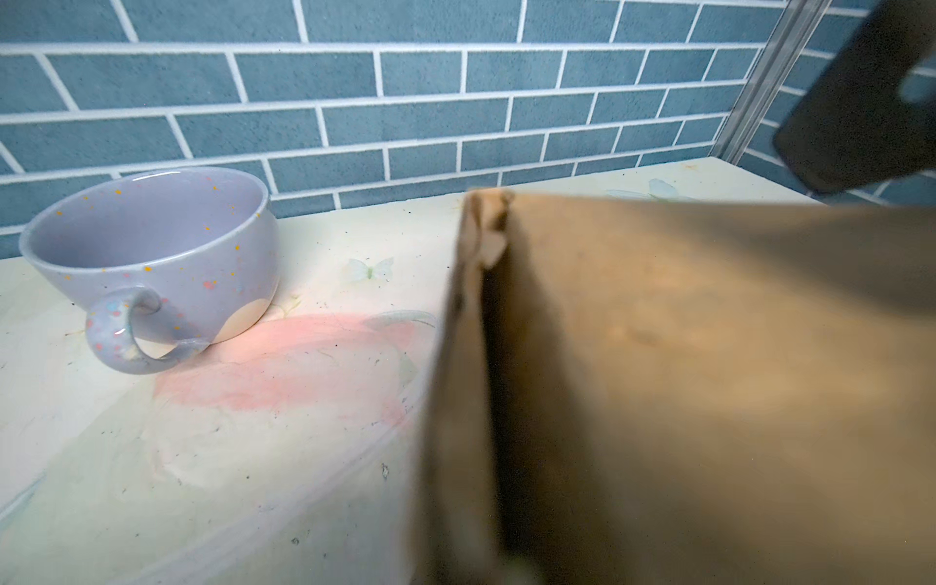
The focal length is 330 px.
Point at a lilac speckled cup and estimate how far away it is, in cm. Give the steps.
Pixel: (157, 246)
Opposite edges: (123, 178), (205, 347)
Size in the image = sqrt((205 - 123)^2 + (347 - 178)^2) = 188 px
Actual size: about 12.5 cm
Depth = focal length * actual size / size in the image = 330 * 12.5 / 188 = 21.9 cm
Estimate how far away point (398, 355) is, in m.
0.229
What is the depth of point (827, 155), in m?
0.061
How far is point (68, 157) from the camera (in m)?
0.287
